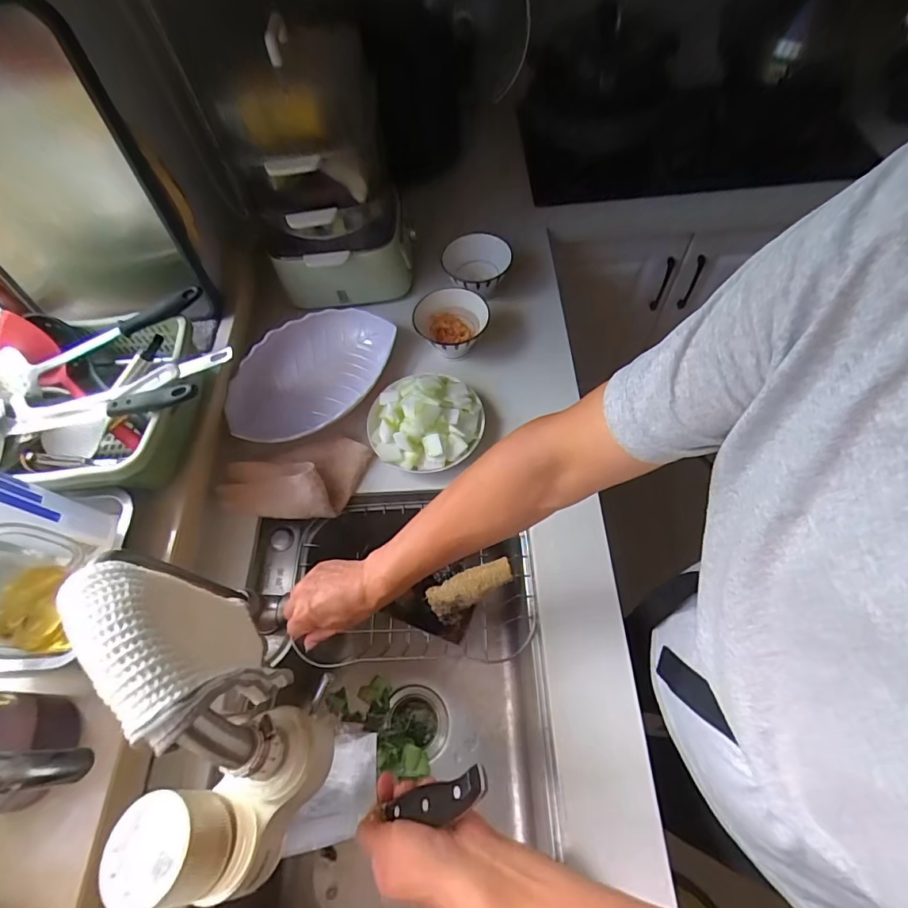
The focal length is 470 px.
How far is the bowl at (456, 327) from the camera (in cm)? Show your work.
Edge pixels: (419, 300), (474, 345)
True span ~ 11.9 cm
Span in pixels = sqrt((474 - 419)**2 + (345 - 300)**2) = 71 px
Depth = focal length * true span / span in pixels = 470 * 11.9 / 71 = 78.8 cm
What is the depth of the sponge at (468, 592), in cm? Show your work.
Edge pixels: (431, 609), (511, 566)
True span ~ 13.0 cm
Span in pixels = sqrt((511 - 431)**2 + (609 - 566)**2) = 91 px
Depth = focal length * true span / span in pixels = 470 * 13.0 / 91 = 67.1 cm
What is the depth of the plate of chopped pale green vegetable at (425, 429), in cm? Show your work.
Edge pixels: (367, 423), (484, 423)
True span ~ 17.4 cm
Span in pixels = 484 - 367 = 117 px
Depth = focal length * true span / span in pixels = 470 * 17.4 / 117 = 69.9 cm
